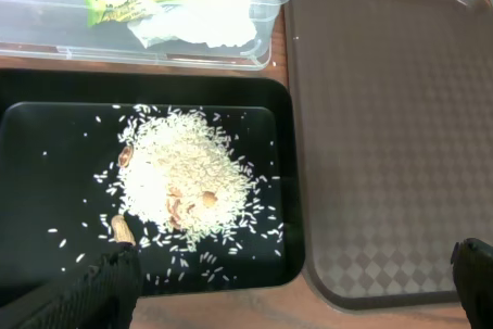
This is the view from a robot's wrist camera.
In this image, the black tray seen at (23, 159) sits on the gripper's left.
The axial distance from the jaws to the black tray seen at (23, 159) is 7.5 inches.
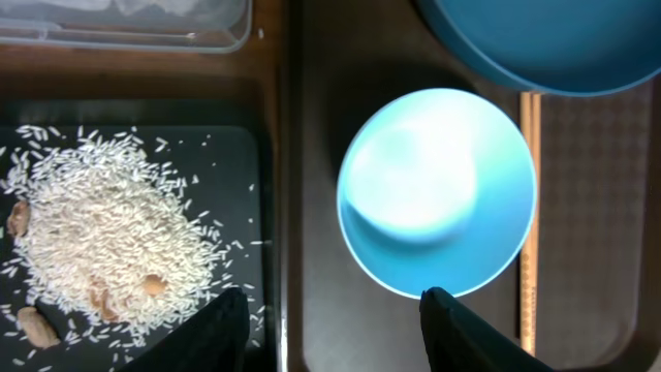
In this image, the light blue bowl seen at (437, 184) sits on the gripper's right.
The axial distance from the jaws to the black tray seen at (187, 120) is 5.3 inches.
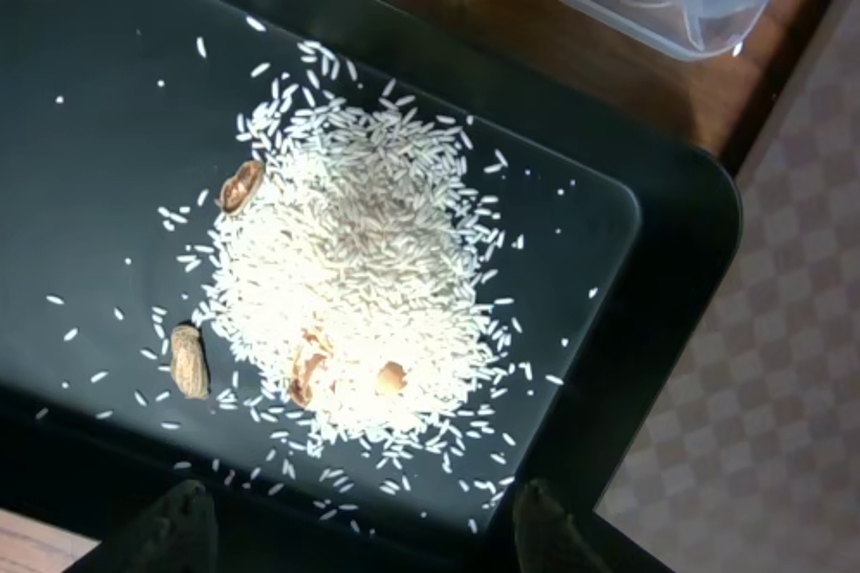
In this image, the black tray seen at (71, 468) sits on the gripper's left.
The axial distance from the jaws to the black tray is 3.4 inches.
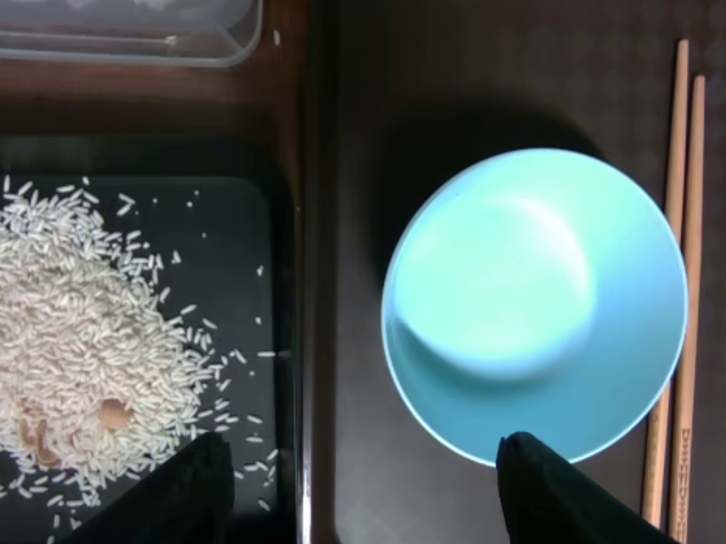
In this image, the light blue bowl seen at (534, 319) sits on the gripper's right.
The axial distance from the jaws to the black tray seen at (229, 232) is 5.1 inches.
